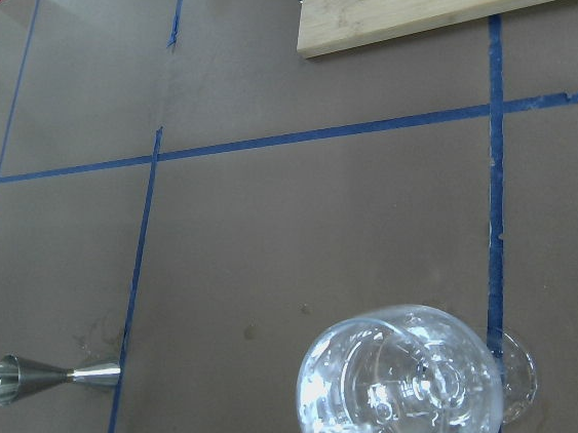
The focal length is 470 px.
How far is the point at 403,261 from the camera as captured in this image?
0.39 metres

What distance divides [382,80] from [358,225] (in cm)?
13.7

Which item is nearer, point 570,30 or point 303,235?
point 570,30

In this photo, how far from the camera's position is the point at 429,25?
412 mm

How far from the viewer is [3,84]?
2.923 feet

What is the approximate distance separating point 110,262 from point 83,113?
0.25 meters

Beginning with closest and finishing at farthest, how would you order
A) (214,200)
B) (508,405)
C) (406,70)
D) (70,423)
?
1. (508,405)
2. (406,70)
3. (214,200)
4. (70,423)

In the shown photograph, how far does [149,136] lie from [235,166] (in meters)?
0.16

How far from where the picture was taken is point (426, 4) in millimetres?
409

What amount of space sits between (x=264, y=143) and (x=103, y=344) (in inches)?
12.27

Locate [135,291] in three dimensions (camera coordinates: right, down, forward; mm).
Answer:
(-181, 89, 564)

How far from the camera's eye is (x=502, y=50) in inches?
14.96

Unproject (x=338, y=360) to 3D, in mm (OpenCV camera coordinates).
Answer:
(19, 57, 187)

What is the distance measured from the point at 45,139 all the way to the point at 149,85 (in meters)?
0.24

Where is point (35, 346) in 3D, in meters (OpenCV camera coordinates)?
(-0.343, 0.176, 0.652)

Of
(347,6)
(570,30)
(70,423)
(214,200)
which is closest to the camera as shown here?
(570,30)

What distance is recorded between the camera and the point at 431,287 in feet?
1.22

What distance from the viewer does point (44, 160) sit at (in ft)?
2.44

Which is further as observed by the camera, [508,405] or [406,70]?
[406,70]

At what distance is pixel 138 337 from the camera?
54.5 cm

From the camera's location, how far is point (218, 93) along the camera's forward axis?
55.7cm

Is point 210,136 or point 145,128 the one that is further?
point 145,128

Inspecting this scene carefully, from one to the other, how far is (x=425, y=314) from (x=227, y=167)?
0.35m
